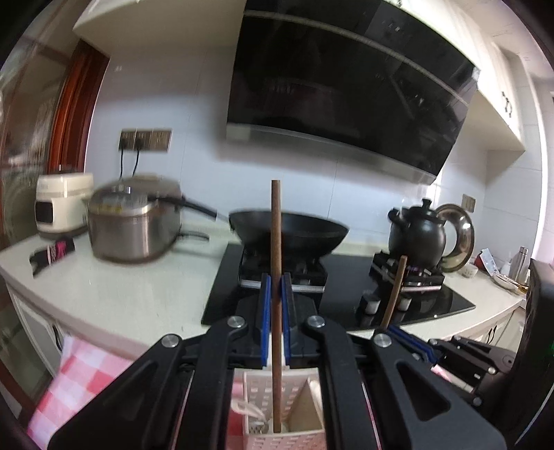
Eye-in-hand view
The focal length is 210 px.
From the camera, how far is the pressure cooker seen at <133, 227> in millimetres? Answer in JSON.
=> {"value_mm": 432}
Of the two, the surface at <144, 300> and the surface at <319, 320>, which is closest to the camera? Answer in JSON.
=> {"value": "surface at <319, 320>"}
What is the distance between the camera and the surface at <115, 239> in millimetres? Answer in JSON.
=> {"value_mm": 416}
Between the pressure cooker seen at <133, 227> and the surface at <143, 167>, how far is it in millimetres? Answer in JSON.
=> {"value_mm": 438}
What is the depth value of the surface at <142, 83> in millimetres? Answer in JSON.
=> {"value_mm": 634}
What's the distance from my viewpoint to the surface at <445, 278> in millimetres? Answer in JSON.
=> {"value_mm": 678}
Give the depth of the surface at <249, 310> relative to the camera. [millimetres] Answer in JSON.
=> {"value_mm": 90}
At what distance from the camera does the surface at <143, 167> appear in millimetres? Answer in JSON.
=> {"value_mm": 732}
